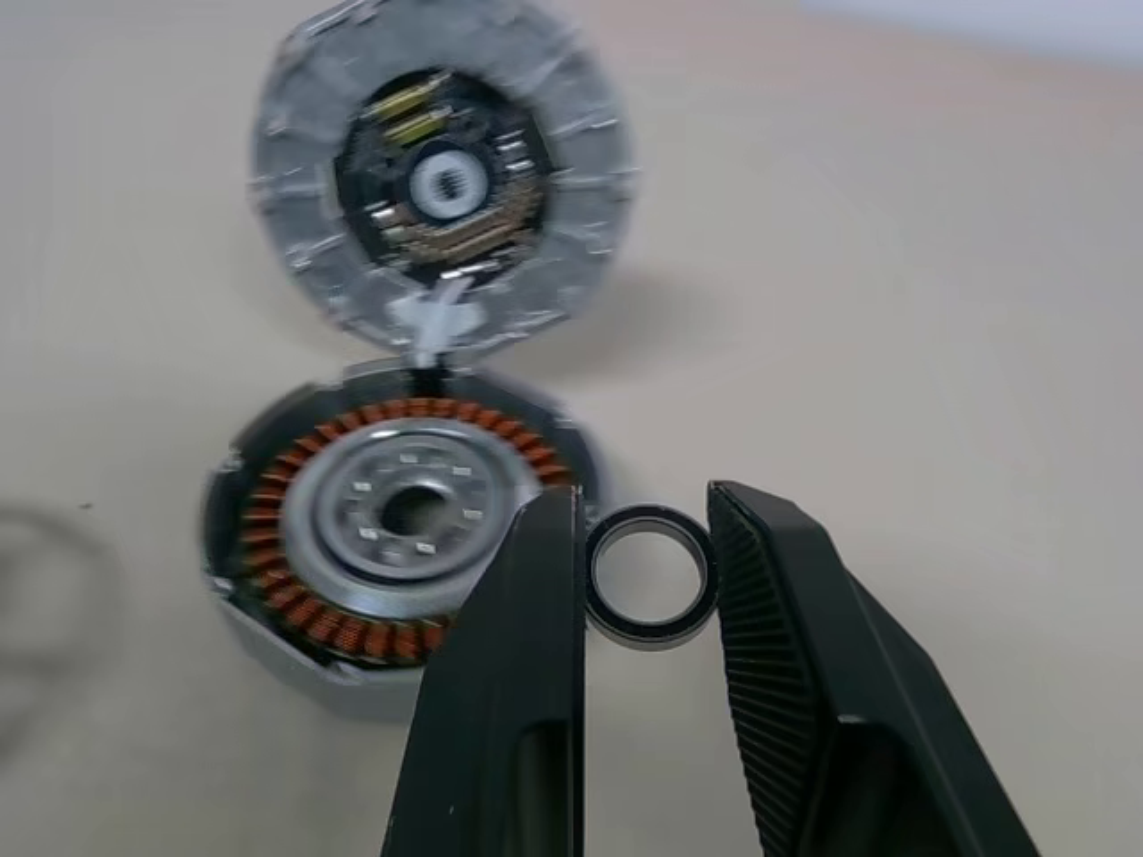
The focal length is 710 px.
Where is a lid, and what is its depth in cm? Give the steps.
Location: (442, 168)
Edges: (254, 183), (633, 183)
Apparent size = 633 - 254 = 379 px
True size ≈ 9.2 cm
Distance from the camera = focal length * true size / apparent size = 710 * 9.2 / 379 = 17.2 cm
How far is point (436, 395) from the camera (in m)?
0.193
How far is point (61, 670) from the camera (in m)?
0.155
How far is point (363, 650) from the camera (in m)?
0.142
